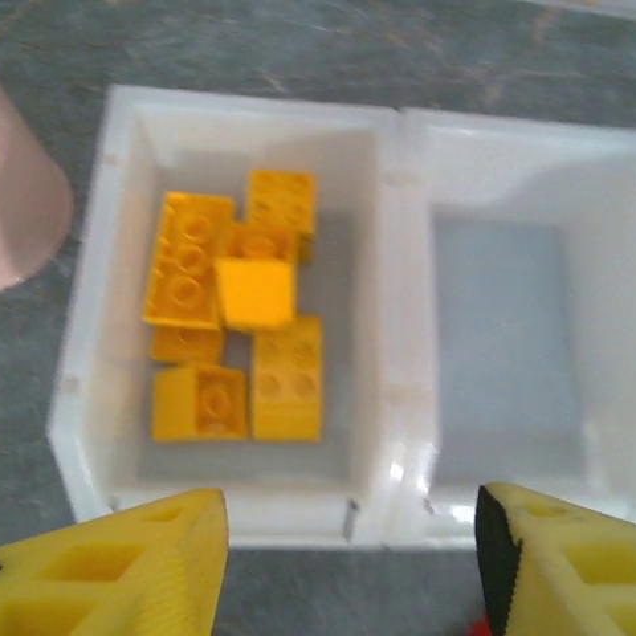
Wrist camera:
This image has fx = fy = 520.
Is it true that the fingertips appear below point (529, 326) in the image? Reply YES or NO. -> YES.
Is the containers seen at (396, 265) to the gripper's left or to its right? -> The containers seen at (396, 265) lies to the gripper's right.
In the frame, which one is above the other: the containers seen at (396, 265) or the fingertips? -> The containers seen at (396, 265) appears above the fingertips in the frame.
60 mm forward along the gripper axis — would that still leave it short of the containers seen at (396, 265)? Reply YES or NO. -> YES
